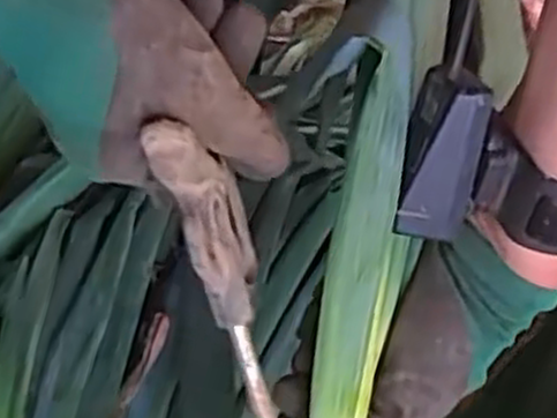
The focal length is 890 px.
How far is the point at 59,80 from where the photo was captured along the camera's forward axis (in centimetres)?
32.8

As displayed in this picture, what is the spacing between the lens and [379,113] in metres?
0.372

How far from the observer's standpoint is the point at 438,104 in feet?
1.232

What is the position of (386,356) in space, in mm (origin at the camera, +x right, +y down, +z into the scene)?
(51, 70, 419)

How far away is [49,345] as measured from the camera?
1.851ft

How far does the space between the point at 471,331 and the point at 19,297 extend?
32.7 centimetres

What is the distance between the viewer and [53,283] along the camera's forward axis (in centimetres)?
60.9

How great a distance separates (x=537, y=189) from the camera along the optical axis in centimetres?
37.1

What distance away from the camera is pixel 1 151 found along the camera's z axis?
2.626 feet

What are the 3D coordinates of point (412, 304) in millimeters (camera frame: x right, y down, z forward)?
(63, 46, 425)

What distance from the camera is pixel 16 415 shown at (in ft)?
1.758

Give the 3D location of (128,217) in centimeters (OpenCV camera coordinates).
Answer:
(-10.6, 0.7, 62.7)

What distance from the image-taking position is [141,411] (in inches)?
21.53
